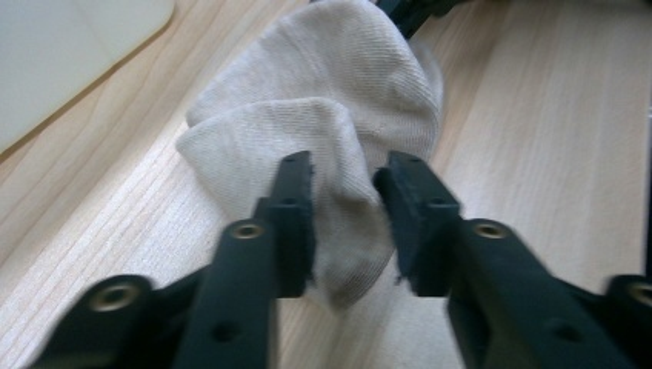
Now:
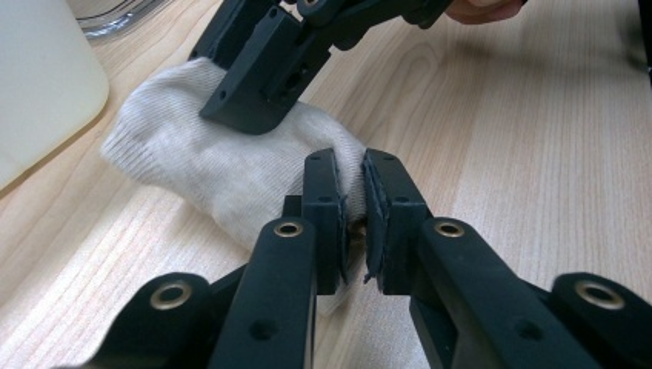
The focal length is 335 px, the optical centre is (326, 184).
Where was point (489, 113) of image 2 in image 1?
[507, 42]
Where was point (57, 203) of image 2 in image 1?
[142, 93]
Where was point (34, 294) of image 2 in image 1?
[135, 157]
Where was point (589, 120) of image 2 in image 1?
[595, 54]
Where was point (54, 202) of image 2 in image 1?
[139, 92]
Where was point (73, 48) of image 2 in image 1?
out of view
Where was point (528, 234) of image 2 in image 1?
[528, 139]
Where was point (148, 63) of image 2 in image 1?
out of view
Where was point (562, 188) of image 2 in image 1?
[561, 106]
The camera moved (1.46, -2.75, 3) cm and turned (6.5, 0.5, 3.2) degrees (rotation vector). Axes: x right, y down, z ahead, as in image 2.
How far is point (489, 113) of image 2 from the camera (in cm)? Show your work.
Match in image 1: (507, 42)
Lens distortion: small
Without the rotation = (507, 42) rotated by (-6.5, -0.5, -3.2) degrees = (489, 76)
Parallax in y = 76 - 113 = -37 px
Pixels from centre = 76 - 184 = -108 px
Depth = (focal length × move down - pixels from centre × move ahead) / parallax = (335 × (-2.75) - (-108) × 3) / (-37) = (-921.25 - (-324)) / (-37) = -597.25 / (-37) = 16.1 cm
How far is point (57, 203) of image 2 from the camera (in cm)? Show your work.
Match in image 1: (142, 93)
Lens distortion: small
Without the rotation = (142, 93) rotated by (-6.5, -0.5, -3.2) degrees = (139, 143)
Parallax in x = 139 - 57 = 82 px
Pixels from centre = 139 - 326 = -187 px
Depth = (focal length × move right - pixels from centre × move ahead) / parallax = (335 × 1.46 - (-187) × 3) / 82 = (489.1 - (-561)) / 82 = 1050.1 / 82 = 12.8 cm
